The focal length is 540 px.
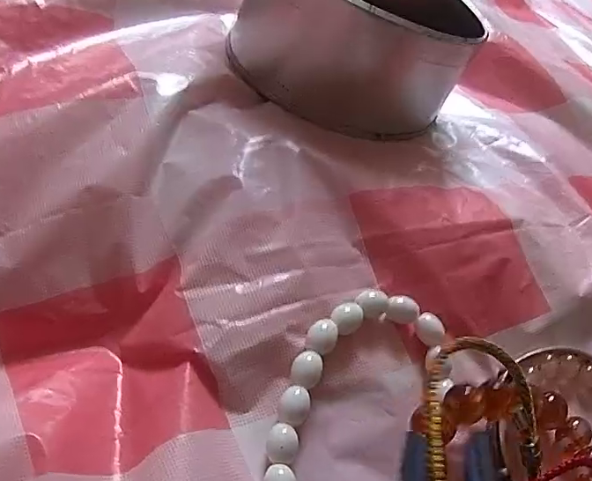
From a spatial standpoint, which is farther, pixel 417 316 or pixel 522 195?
pixel 522 195

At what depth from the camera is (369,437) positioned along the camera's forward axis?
0.437 ft

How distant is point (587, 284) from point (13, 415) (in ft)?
0.61

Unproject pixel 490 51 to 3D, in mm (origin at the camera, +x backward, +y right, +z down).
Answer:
(-276, 101, -108)

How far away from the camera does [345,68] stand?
0.18 metres

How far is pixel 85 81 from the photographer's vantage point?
160 mm

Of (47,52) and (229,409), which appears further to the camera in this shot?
(47,52)

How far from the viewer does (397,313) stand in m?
0.15

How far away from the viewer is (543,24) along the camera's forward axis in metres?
0.37

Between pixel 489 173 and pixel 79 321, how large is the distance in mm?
160

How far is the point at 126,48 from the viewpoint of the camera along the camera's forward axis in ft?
0.59

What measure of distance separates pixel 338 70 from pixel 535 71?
148mm

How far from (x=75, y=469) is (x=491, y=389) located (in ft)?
0.37

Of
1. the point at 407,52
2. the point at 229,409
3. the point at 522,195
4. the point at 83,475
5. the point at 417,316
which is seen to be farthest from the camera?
the point at 522,195

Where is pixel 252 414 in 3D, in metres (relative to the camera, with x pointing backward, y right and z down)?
(-0.129, -0.012, 0.042)

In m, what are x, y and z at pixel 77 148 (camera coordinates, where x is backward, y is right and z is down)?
(-0.147, -0.064, -0.027)

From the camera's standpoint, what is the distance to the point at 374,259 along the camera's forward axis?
160 mm

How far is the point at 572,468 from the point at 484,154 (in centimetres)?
13.5

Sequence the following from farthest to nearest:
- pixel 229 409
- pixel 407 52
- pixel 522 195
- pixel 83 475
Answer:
pixel 522 195 → pixel 407 52 → pixel 229 409 → pixel 83 475

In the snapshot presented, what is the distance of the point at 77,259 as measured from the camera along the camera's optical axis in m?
0.14

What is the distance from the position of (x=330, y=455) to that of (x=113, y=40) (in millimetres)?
155

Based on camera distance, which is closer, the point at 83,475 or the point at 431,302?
the point at 83,475

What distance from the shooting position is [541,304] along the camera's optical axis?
0.17 meters
